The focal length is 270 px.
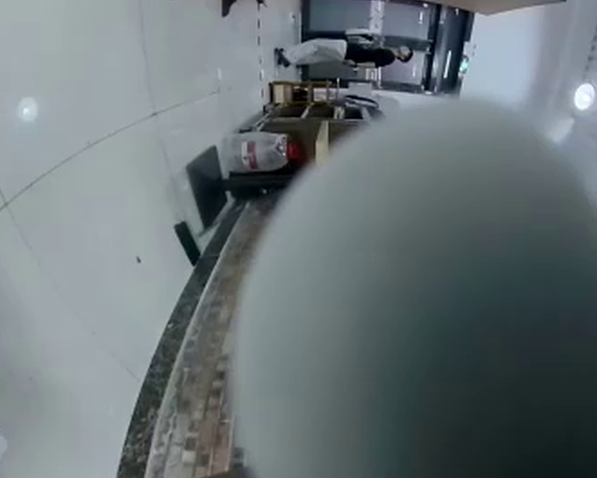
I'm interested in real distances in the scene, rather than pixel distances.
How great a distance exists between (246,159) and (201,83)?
56.7 cm

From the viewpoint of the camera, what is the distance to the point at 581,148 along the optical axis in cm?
385.4

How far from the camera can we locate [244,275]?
1.507 meters

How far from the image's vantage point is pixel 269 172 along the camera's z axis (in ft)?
6.827

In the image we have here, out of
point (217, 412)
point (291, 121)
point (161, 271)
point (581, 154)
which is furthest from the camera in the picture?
point (581, 154)

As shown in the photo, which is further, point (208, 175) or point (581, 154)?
point (581, 154)

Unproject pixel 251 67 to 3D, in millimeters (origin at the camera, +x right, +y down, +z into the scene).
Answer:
(-502, -1593, 2540)

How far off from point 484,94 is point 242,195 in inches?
224.91

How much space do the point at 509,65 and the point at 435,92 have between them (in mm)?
1755

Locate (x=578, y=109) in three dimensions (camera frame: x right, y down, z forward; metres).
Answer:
(5.724, -3.413, 3.923)

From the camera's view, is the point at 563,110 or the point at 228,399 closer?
the point at 228,399

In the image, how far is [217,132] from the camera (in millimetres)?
1919

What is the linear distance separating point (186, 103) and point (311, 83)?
250.1 cm

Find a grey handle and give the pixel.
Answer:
[451,374]

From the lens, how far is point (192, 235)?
1.572 metres

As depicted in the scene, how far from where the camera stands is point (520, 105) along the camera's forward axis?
15.365ft

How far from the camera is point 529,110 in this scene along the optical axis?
4.669 m

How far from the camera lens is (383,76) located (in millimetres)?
5197
